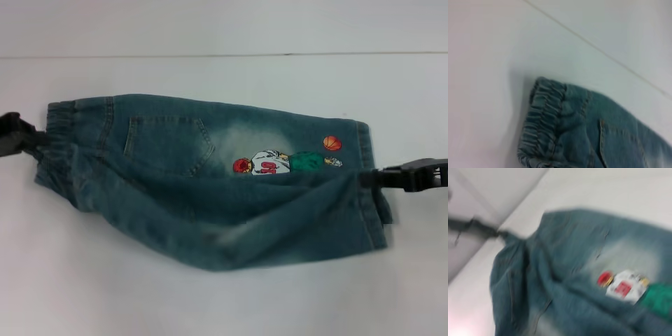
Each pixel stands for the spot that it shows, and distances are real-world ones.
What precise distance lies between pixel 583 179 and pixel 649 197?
0.296 m

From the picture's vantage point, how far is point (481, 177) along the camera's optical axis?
749 mm

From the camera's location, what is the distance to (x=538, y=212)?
0.711m

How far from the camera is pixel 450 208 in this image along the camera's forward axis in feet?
2.338

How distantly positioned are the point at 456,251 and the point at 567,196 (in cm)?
43.9

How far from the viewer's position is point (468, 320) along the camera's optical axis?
533 mm

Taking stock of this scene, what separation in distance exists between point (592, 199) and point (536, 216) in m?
0.224

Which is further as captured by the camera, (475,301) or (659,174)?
(475,301)

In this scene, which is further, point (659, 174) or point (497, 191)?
point (497, 191)

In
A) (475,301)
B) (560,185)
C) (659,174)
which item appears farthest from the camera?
(560,185)

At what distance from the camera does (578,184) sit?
0.653 m

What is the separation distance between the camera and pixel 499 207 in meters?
0.816

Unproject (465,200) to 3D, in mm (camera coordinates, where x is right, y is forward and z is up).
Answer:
(-331, 737, 179)

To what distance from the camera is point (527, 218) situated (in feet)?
2.424

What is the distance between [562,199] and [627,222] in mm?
312

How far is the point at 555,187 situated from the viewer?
0.771 metres

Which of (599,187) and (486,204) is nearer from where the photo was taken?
(599,187)

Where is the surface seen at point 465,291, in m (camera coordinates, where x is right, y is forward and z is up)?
(-0.299, 0.661, -0.119)

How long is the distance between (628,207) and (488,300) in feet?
1.305

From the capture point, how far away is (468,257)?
791 millimetres

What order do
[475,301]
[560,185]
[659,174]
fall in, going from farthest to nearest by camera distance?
[560,185]
[475,301]
[659,174]

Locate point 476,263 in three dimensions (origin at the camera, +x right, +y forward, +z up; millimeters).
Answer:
(-306, 760, -38)

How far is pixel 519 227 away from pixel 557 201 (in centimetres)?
16.0
